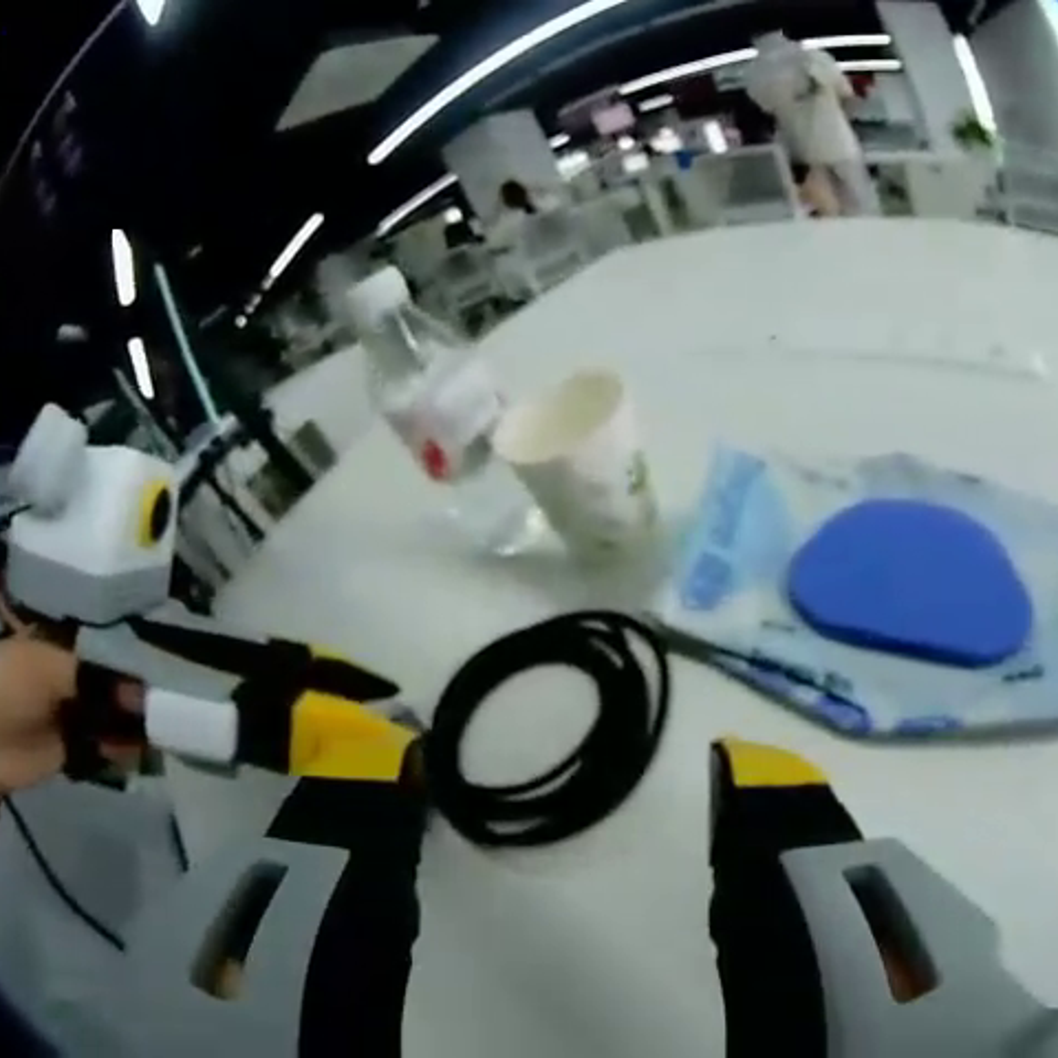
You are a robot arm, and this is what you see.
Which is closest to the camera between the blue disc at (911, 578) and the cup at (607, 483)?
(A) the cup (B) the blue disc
B

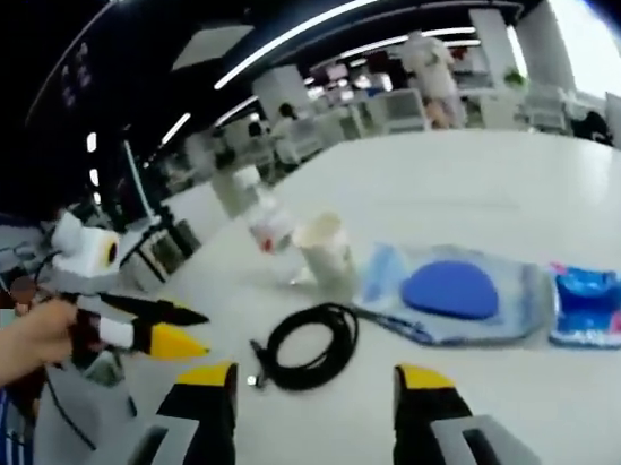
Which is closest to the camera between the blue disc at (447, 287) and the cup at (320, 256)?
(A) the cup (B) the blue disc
B

